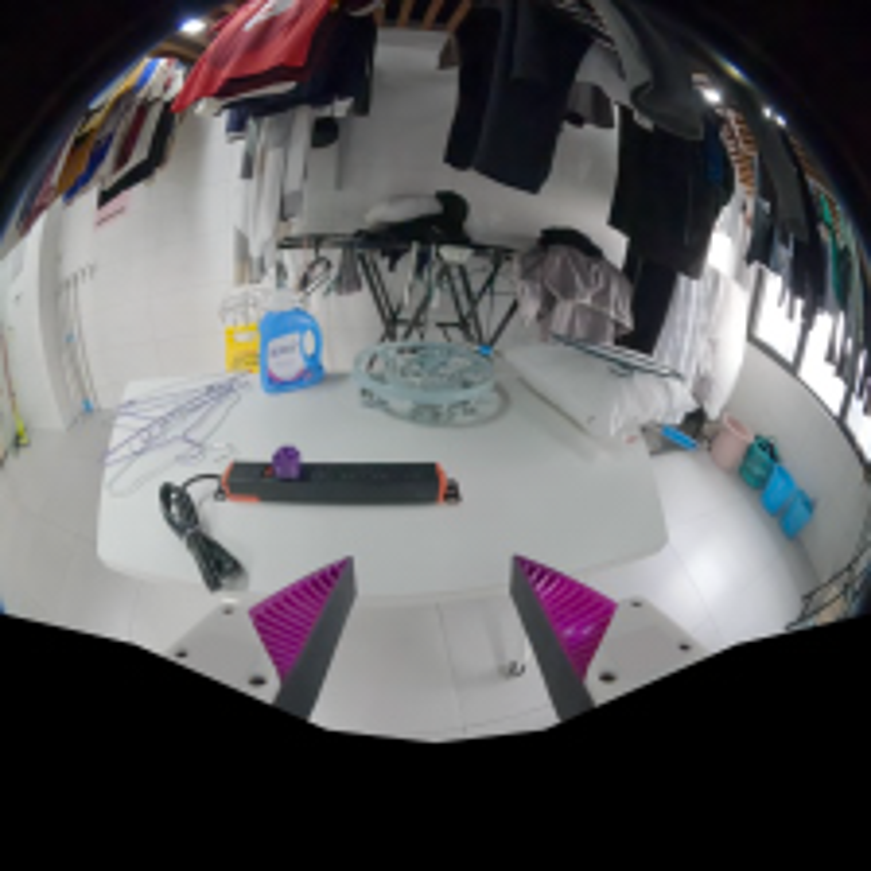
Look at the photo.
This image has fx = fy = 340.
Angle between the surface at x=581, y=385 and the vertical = 49°
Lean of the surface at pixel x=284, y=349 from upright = 0°
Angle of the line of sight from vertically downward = 57°
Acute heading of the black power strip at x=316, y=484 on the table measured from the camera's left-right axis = 10°
